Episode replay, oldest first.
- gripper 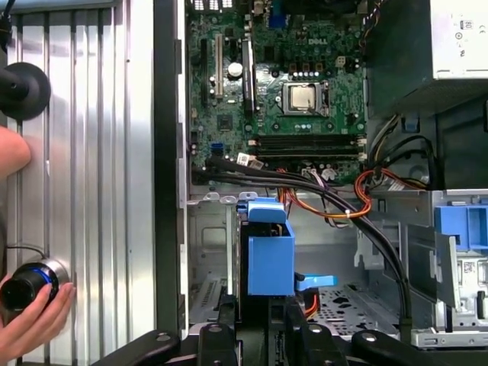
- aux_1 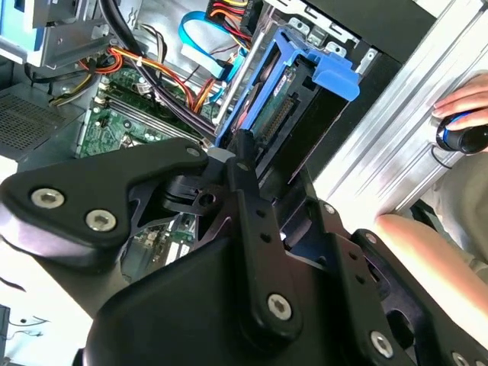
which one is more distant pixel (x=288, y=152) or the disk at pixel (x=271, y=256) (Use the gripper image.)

pixel (x=288, y=152)

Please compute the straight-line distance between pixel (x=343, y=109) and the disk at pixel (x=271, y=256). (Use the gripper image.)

approximately 13.7 in

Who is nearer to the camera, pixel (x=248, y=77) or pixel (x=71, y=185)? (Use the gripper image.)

pixel (x=248, y=77)

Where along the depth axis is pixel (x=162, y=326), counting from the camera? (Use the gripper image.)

approximately 10.2 in

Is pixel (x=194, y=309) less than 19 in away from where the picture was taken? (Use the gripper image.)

yes

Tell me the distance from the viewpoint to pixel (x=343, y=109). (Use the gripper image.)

approximately 16.6 in

